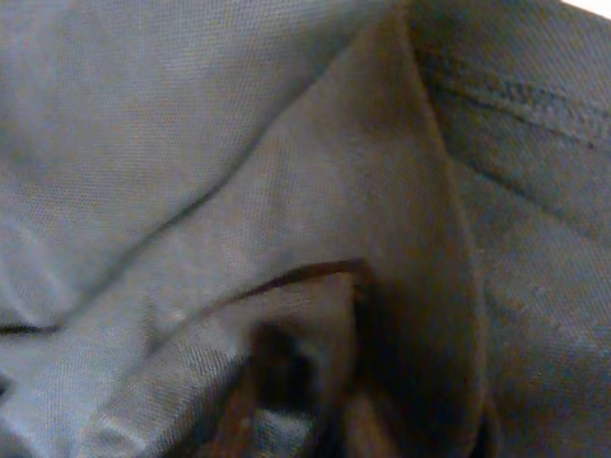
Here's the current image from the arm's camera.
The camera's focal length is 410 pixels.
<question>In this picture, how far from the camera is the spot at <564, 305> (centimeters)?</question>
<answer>8.4 cm from the camera.</answer>
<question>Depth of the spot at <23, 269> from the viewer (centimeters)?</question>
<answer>Around 11.9 cm.</answer>
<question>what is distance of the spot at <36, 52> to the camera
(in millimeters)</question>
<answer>113 mm.</answer>
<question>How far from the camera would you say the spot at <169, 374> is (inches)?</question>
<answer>Depth: 3.7 in.</answer>
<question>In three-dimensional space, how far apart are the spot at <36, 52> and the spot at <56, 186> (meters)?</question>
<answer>0.038 m</answer>
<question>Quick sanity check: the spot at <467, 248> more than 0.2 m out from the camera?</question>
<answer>No</answer>
